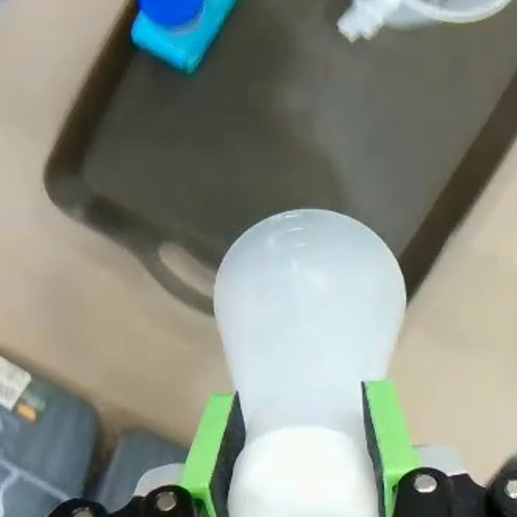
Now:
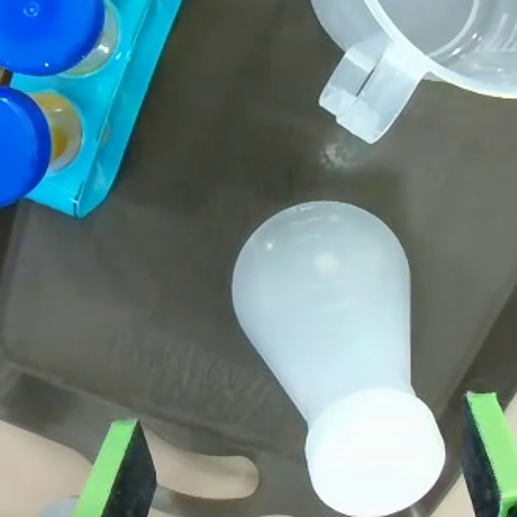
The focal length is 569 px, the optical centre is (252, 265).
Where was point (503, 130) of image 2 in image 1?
[450, 69]
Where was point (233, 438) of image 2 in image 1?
hidden
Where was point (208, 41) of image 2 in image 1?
out of view
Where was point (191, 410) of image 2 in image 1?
[217, 235]
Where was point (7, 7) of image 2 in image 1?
out of view
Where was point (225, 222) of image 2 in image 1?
[265, 99]
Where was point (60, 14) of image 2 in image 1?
out of view
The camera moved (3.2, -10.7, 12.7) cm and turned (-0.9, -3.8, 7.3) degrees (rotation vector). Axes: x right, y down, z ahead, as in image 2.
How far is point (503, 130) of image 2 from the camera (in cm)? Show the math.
Match in image 1: (450, 69)
Lens distortion: too large to triangulate
Estimated depth ≈ 25.1 cm
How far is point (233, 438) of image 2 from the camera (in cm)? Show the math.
Match in image 1: hidden, so can't triangulate
Estimated depth ≈ 30.9 cm
